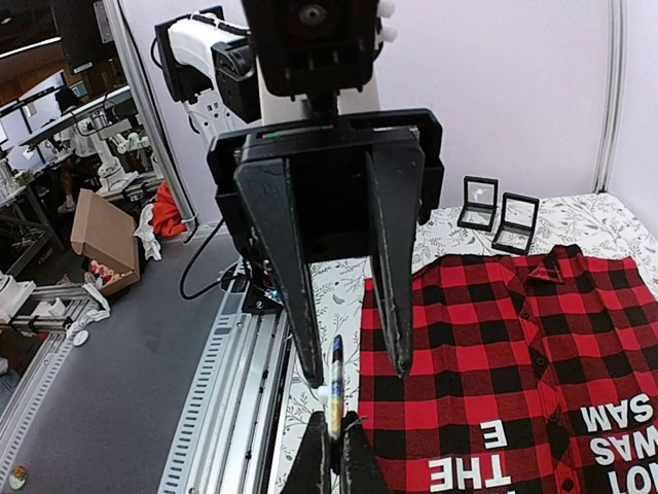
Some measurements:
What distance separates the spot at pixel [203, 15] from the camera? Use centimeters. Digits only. 32.9
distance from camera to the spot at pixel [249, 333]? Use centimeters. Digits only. 52.8
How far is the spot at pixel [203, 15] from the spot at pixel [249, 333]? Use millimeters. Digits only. 452
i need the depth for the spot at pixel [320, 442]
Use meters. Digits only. 0.074
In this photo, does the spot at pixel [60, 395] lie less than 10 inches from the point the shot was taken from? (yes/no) no
